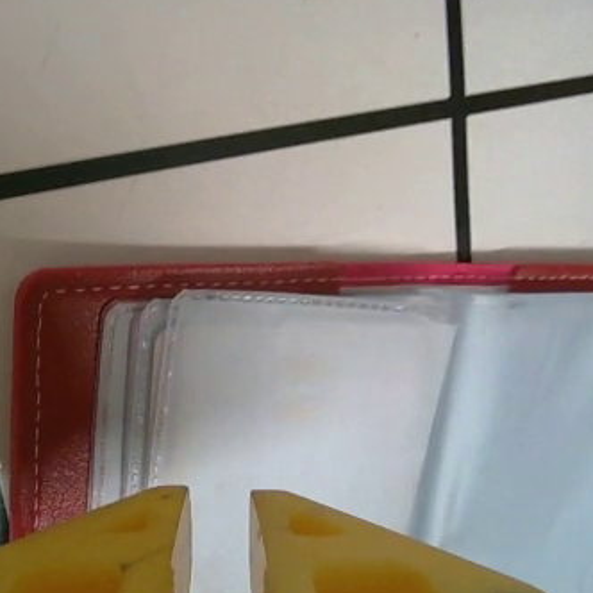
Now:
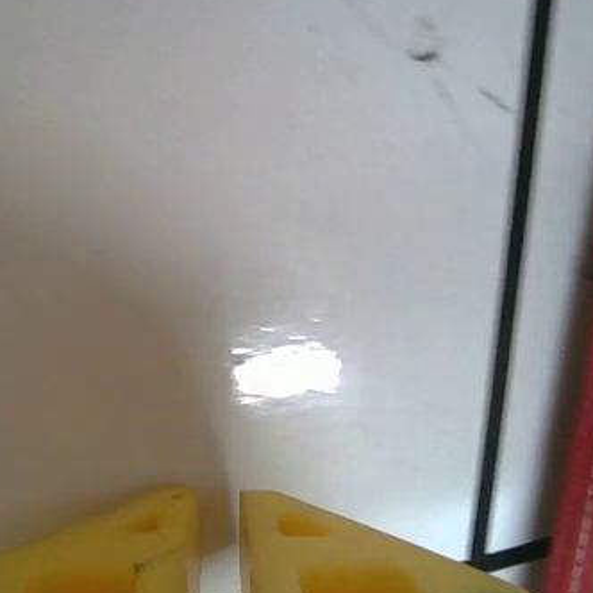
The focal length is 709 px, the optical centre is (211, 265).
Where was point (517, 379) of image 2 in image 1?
hidden
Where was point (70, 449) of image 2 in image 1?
out of view
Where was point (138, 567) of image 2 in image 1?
on the gripper
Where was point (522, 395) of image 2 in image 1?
hidden
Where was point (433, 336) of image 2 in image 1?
out of view
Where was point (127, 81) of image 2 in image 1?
out of view
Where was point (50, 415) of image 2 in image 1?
out of view
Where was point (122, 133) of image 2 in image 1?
out of view
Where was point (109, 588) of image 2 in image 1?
on the gripper
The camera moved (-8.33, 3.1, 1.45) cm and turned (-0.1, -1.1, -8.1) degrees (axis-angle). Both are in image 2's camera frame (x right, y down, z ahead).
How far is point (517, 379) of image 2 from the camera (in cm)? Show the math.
In image 1: hidden, so can't triangulate
Estimated depth ≈ 10.8 cm
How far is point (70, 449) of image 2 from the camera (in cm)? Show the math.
In image 1: out of view, so can't triangulate
Estimated depth ≈ 8.6 cm
